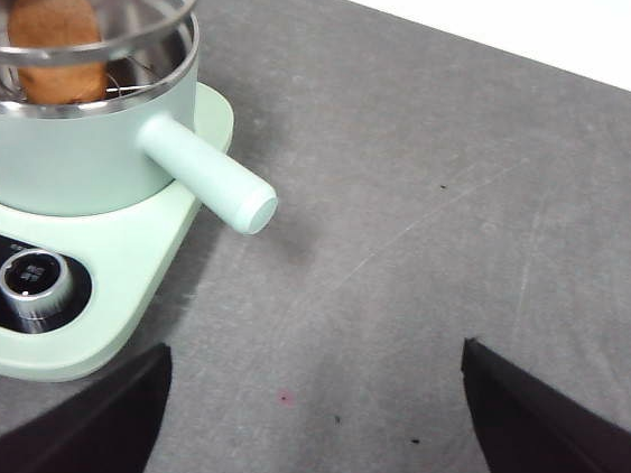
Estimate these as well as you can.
### Where along the depth axis is the orange-brown potato @ column 55, row 38, counting from the camera (cm)? Digits only.
28.6

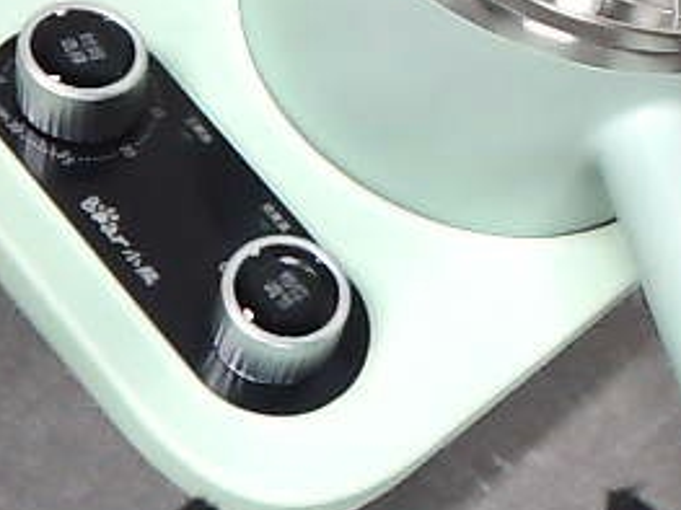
### Where along the depth axis is the control knobs @ column 286, row 296, counting from the camera (cm)? Digits only.
29.1

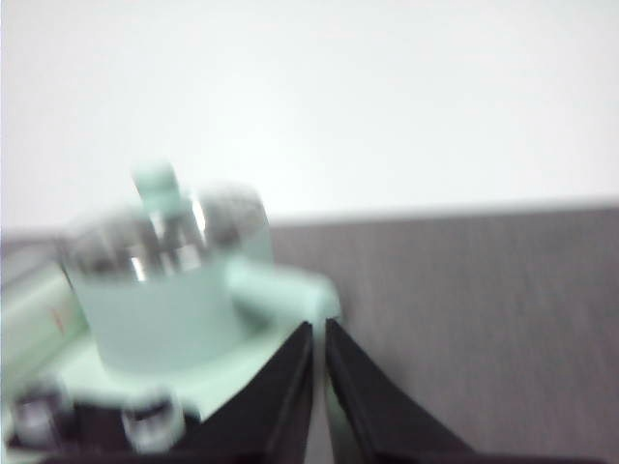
### Where along the depth axis is pixel column 44, row 182, counting from the camera (cm)? Digits only.
88.1

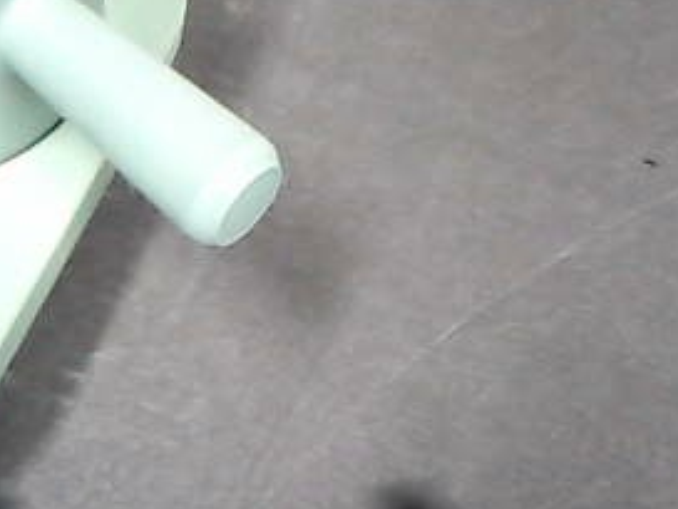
### Where along the depth axis is pixel column 485, row 36, counting from the camera (cm)? Digits only.
51.7

